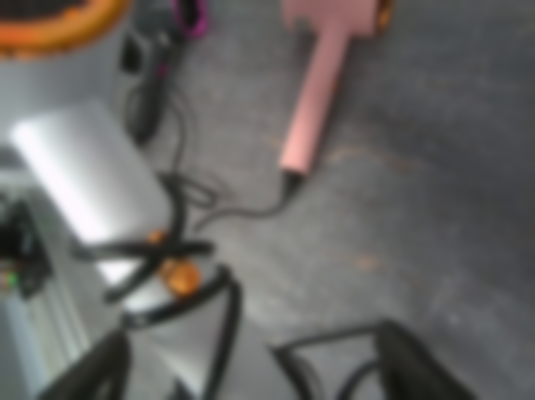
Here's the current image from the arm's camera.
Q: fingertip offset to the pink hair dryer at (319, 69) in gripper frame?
Approximately 3.0 inches right, 3.4 inches up and 9.8 inches forward.
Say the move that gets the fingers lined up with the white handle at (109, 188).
The move is 1.8 inches left and 2.1 inches up.
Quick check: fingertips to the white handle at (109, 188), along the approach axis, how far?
Roughly 0.6 inches.
